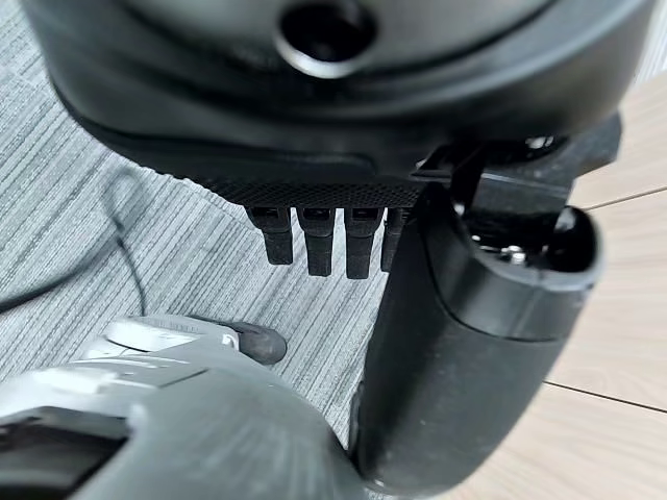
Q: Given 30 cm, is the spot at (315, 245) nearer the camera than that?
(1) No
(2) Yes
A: 2
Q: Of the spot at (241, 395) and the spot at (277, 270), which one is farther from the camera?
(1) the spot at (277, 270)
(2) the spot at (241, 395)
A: 1
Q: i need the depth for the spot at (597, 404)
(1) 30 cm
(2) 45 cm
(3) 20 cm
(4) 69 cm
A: 2
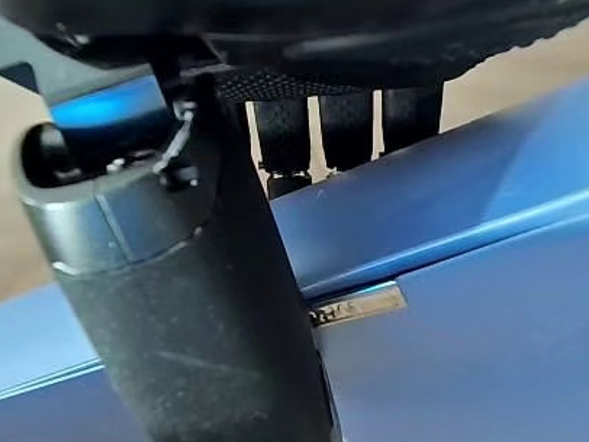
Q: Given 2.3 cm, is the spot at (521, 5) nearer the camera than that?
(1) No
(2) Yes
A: 1
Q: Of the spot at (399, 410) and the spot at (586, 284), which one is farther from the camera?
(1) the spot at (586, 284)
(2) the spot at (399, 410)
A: 2
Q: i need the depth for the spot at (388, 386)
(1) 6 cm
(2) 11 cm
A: 2
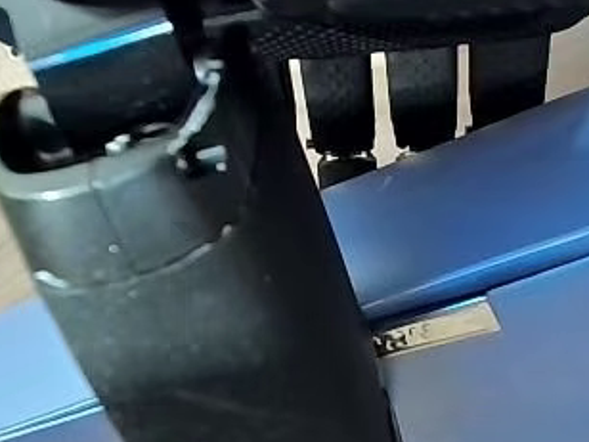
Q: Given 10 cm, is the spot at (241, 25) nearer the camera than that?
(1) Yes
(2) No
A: 1
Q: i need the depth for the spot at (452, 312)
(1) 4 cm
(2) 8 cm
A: 2
